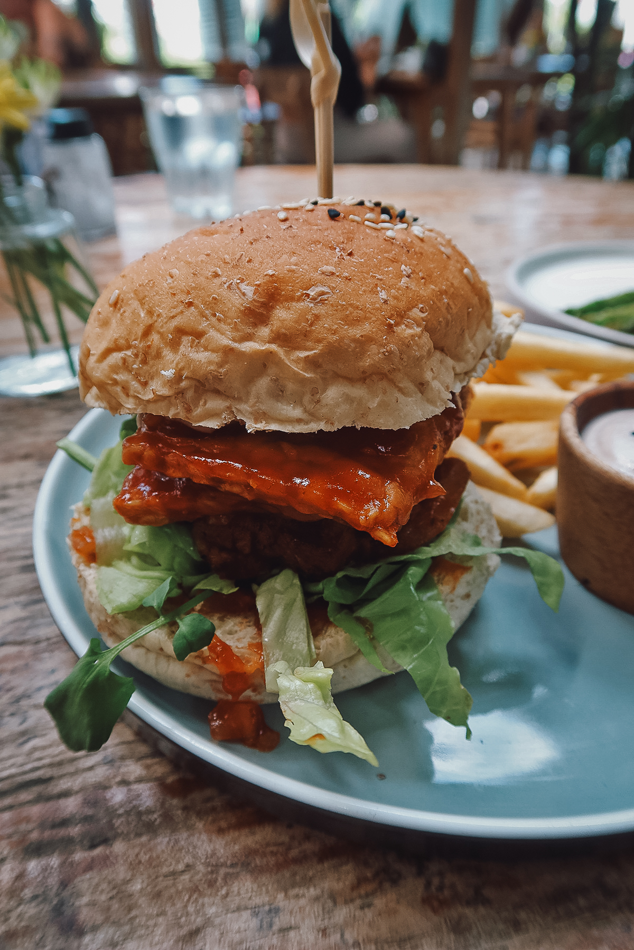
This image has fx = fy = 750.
- Depth of the sesame seed bun at (292, 327) from the viewer? (in inches) Digits only.
= 7.0
- camera to the watercress sprig at (114, 692) distance pls
(in inches) Digits only.
= 6.9
- How far away does the burger at (290, 462) sit from the point where this was shot? (in inches) Digits only.
= 7.4
